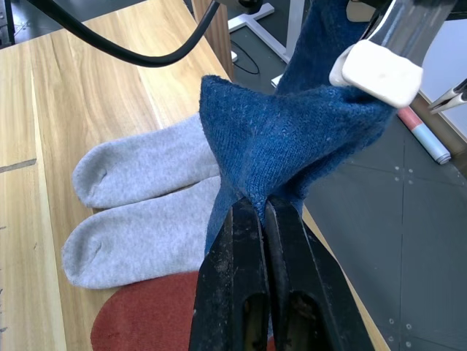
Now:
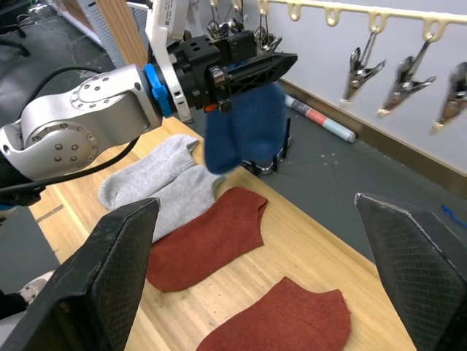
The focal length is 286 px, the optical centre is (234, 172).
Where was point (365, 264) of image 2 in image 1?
out of view
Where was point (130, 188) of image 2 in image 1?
[127, 173]
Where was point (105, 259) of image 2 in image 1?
on the gripper
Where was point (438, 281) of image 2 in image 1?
on the gripper
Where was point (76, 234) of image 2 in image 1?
[35, 214]
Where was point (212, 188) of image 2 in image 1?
hidden
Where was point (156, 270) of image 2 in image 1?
[111, 338]
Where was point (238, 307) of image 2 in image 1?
out of view
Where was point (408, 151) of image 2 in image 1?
out of view
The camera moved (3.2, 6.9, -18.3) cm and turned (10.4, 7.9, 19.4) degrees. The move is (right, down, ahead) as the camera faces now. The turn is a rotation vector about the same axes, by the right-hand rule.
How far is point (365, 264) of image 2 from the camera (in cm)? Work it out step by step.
Match in image 1: out of view, so can't triangulate
Depth by eye ≈ 33.9 cm
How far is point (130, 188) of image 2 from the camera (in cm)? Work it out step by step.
Match in image 1: (127, 173)
Lens distortion: small
With the camera's turn undone = (127, 173) rotated by (-10.4, -7.9, -19.4) degrees = (92, 273)
Disparity in y = 273 - 188 = 85 px
Pixels from centre = 273 - 172 = 101 px
Depth = (focal length * move down - pixels from centre * move ahead) / disparity = (286 * 6.9 - 101 * (-18.3)) / 85 = (1973.4 - (-1848.3)) / 85 = 3821.7 / 85 = 45.0 cm
